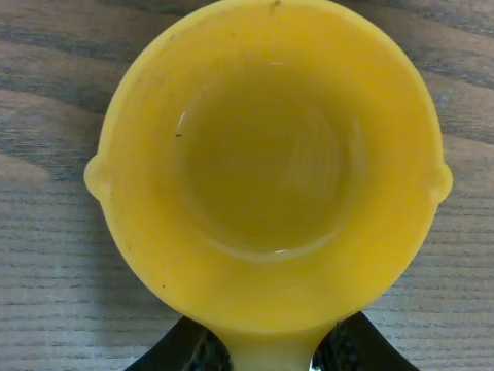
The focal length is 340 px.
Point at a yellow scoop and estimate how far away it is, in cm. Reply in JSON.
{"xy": [269, 174], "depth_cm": 8.8}
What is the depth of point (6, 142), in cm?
8.4
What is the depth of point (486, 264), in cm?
10.5
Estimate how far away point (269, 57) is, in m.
0.08
